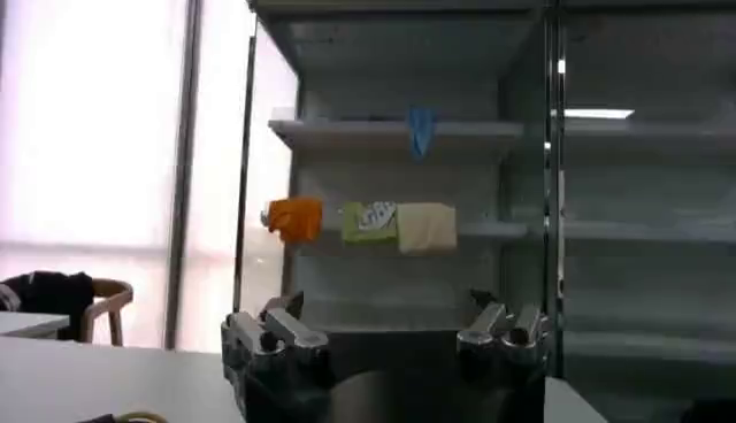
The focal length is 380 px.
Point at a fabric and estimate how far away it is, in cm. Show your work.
Location: (369, 220)
Opposite edges: (343, 222), (396, 222)
Apparent span = 396 - 343 = 53 px
Real span ≈ 17.7 cm
Depth = focal length * real span / apparent span = 380 * 17.7 / 53 = 126.9 cm
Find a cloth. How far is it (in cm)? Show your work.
Location: (426, 222)
Opposite edges: (398, 228), (454, 228)
Apparent span = 454 - 398 = 56 px
Real span ≈ 18.4 cm
Depth = focal length * real span / apparent span = 380 * 18.4 / 56 = 124.9 cm
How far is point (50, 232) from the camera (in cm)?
212.0
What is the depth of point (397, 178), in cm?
167.3
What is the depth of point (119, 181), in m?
2.080
